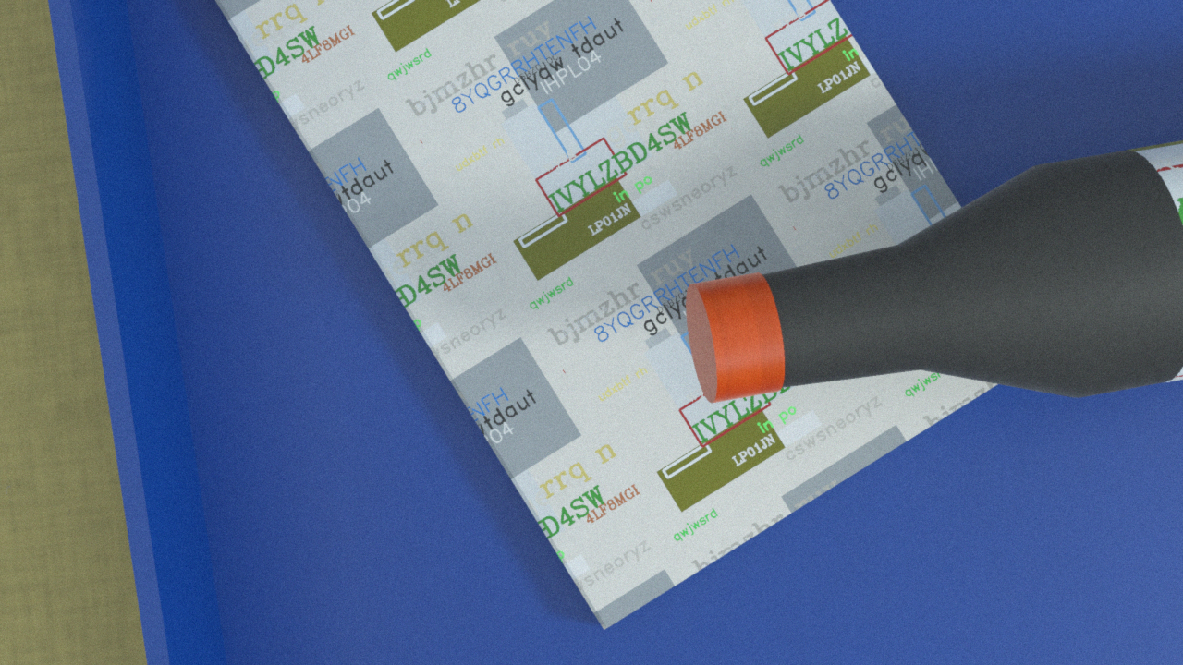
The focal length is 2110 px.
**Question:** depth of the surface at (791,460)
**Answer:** It's 570 mm away.

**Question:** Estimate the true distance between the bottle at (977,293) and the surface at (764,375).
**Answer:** About 55 mm, straight-line.

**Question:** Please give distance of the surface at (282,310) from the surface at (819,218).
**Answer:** 150 mm or so.

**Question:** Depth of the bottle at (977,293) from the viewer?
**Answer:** The bottle at (977,293) sits about 512 mm away.

